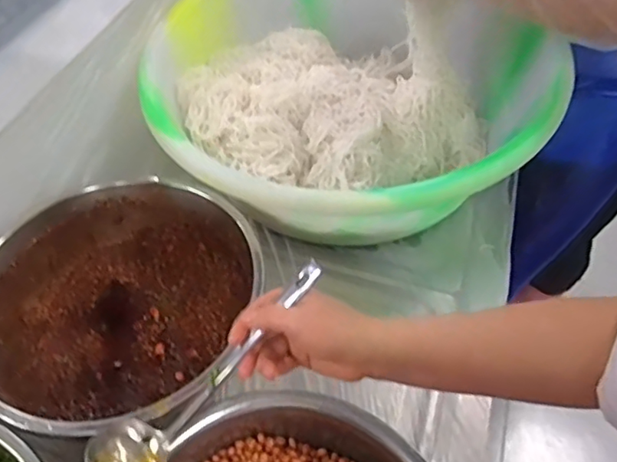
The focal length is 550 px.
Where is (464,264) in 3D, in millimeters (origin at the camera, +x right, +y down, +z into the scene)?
(222, 46, 822)

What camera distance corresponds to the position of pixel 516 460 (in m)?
1.339

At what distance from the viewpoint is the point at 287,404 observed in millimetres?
593

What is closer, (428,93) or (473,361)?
(473,361)

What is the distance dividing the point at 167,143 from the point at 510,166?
1.409 ft

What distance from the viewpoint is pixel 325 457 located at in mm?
618

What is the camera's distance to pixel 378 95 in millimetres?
919

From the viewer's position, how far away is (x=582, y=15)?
65.2 centimetres

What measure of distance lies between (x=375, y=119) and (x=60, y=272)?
51.9 cm

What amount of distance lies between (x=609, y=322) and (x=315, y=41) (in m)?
0.783

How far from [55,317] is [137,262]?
13.0cm

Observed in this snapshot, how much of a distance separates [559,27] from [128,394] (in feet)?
2.251

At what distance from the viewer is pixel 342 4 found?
39.87 inches

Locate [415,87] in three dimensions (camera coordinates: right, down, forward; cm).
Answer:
(16.9, -23.2, 89.2)

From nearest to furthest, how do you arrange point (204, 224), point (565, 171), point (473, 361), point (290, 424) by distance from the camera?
point (473, 361) < point (290, 424) < point (204, 224) < point (565, 171)

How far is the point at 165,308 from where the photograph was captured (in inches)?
28.86

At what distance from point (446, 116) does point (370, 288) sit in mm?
319

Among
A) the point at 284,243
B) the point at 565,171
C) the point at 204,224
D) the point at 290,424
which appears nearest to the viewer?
the point at 290,424

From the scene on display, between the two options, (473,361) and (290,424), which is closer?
(473,361)

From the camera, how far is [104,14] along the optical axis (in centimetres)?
83.4

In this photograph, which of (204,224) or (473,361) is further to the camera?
(204,224)

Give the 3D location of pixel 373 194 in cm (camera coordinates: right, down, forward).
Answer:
(7.3, -4.4, 64.3)

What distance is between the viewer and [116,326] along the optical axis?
2.381ft
